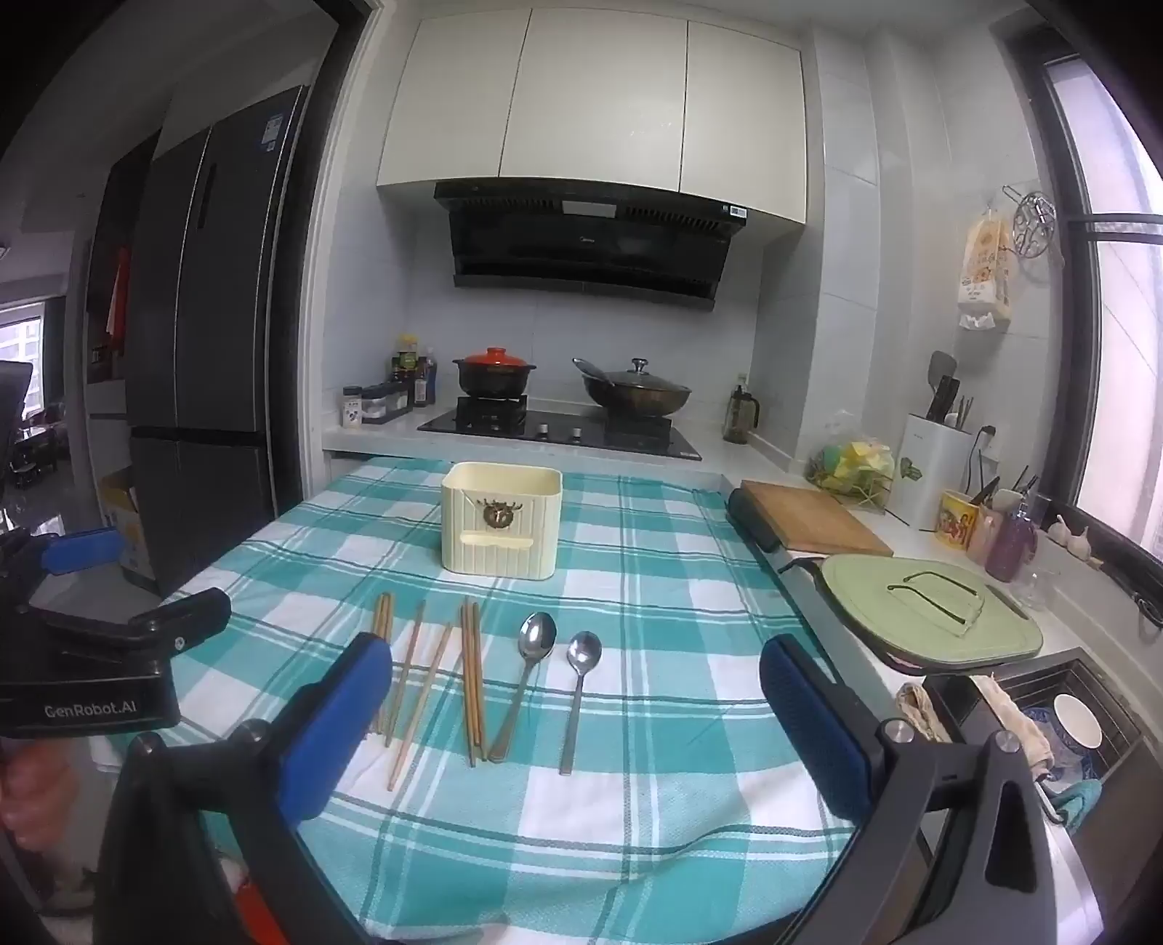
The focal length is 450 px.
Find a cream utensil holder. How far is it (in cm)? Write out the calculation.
Pixel: (498, 513)
Edges: (442, 515), (559, 525)
Size in the image = √((559 − 442)² + (525 − 515)²) = 117 px
Real size ≈ 15.6 cm
Distance from the camera = focal length × real size / size in the image = 450 × 15.6 / 117 = 60.0 cm
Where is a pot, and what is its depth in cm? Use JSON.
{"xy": [491, 372], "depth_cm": 120.4}
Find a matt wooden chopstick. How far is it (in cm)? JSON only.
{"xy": [445, 634], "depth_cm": 46.3}
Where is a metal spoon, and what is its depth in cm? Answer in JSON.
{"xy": [538, 631], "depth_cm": 47.1}
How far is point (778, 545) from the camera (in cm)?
65.4
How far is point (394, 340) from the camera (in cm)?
137.4
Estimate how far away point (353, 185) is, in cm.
86.8
